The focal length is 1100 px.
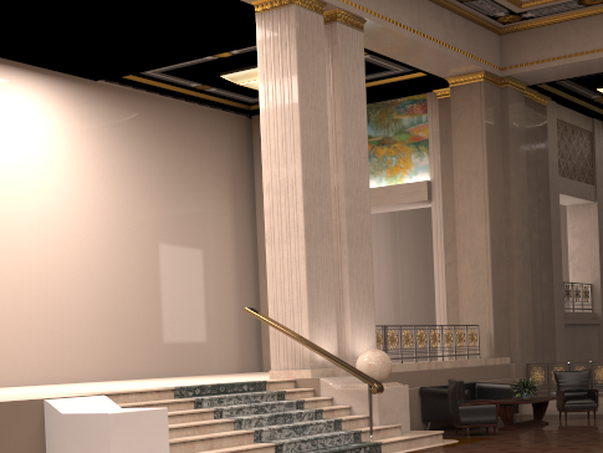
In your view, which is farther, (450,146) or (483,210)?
(450,146)

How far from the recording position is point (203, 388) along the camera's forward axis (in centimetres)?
1381

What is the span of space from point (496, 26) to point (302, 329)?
822 centimetres

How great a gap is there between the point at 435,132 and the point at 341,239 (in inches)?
243

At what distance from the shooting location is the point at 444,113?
21.7 meters

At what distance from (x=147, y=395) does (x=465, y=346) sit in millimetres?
7931

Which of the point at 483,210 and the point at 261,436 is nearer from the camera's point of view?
the point at 261,436

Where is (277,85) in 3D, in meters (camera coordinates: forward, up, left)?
(15.92, 1.97, 0.32)

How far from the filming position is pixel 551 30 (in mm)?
20272

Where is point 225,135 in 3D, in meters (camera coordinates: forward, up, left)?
(23.22, 1.85, 1.54)

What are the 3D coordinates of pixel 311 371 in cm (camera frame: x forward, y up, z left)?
(1523, -202, -13)

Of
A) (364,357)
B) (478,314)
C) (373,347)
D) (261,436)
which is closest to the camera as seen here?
(261,436)

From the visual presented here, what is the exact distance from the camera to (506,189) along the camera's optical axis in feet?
68.1

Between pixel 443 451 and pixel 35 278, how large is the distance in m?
8.34

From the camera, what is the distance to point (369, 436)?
14.0 m

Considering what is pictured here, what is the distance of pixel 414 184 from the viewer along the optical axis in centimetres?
2185

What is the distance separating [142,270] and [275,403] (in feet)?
24.7

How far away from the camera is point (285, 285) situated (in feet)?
51.2

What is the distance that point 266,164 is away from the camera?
16.0 m

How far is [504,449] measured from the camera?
44.0 feet

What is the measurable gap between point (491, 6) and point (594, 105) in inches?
224

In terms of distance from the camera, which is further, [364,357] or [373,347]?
[373,347]

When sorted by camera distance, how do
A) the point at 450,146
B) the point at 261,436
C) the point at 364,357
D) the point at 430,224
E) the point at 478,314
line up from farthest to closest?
1. the point at 430,224
2. the point at 450,146
3. the point at 478,314
4. the point at 364,357
5. the point at 261,436
